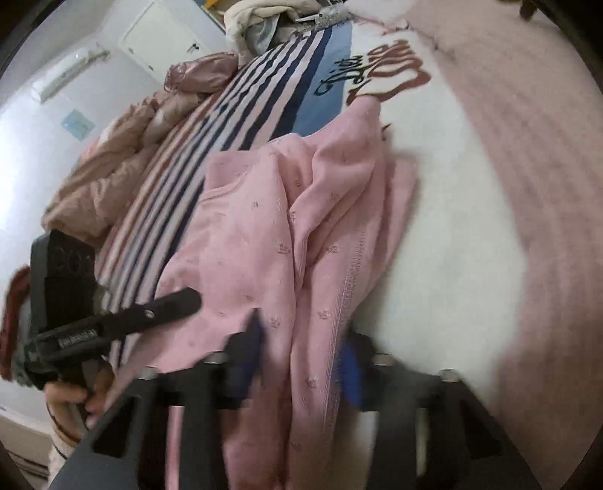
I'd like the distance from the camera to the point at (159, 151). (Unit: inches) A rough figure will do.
28 inches

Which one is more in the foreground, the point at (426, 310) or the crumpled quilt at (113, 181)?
the point at (426, 310)

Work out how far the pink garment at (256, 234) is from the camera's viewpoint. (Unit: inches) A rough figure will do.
5 inches

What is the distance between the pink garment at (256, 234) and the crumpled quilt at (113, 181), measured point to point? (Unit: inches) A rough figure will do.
30 inches

